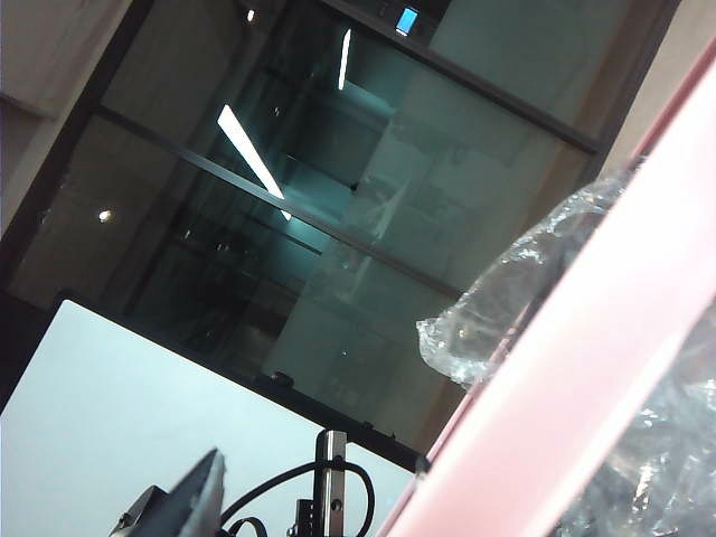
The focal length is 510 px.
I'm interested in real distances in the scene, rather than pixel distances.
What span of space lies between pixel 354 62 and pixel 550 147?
122.3cm

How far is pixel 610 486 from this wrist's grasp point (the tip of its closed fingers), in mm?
139

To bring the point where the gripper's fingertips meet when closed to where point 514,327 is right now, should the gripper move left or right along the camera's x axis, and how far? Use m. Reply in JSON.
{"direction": "right", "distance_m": 0.071}

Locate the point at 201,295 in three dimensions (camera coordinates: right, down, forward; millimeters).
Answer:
(-1027, 183, 3219)

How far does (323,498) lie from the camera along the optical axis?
24.0 cm

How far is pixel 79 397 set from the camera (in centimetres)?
96.6

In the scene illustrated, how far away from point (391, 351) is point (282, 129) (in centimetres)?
153.8

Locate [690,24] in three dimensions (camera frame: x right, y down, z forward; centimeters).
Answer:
(162.9, -121.3, 253.3)

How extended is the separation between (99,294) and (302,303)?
143.0 centimetres

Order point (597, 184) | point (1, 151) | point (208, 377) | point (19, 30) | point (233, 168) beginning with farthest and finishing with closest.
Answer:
point (233, 168), point (1, 151), point (19, 30), point (208, 377), point (597, 184)

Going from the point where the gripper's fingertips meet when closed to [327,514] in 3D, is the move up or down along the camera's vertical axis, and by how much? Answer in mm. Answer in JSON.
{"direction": "down", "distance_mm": 76}

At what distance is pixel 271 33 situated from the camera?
3159 mm

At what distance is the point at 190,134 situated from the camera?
10.664 ft

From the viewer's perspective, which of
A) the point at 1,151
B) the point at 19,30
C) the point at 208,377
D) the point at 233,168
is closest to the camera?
the point at 208,377

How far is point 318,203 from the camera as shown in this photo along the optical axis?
9.724 feet

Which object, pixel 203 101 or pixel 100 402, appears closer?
pixel 100 402

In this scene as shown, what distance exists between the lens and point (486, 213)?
285.2cm

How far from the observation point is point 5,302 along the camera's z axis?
252.6 cm

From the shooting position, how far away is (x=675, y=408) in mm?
178

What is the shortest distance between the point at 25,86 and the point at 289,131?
1420 millimetres

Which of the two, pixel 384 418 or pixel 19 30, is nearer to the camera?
pixel 19 30

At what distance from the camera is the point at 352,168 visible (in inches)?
118.72

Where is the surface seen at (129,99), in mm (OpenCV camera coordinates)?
(-1265, -904, 2753)

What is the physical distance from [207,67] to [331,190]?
1.13 m

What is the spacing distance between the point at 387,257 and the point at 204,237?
47.71 inches

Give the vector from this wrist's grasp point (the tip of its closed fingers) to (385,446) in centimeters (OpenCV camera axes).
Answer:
(4.9, 31.0, 88.8)
